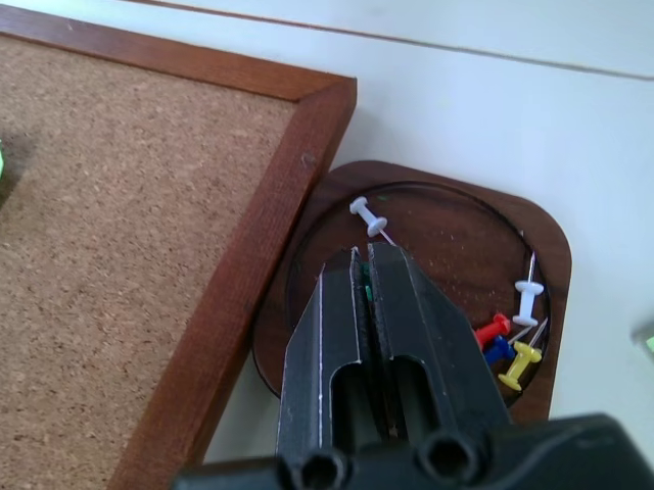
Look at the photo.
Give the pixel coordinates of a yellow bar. Not found.
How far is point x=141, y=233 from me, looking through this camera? 5.5 in.
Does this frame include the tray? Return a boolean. True
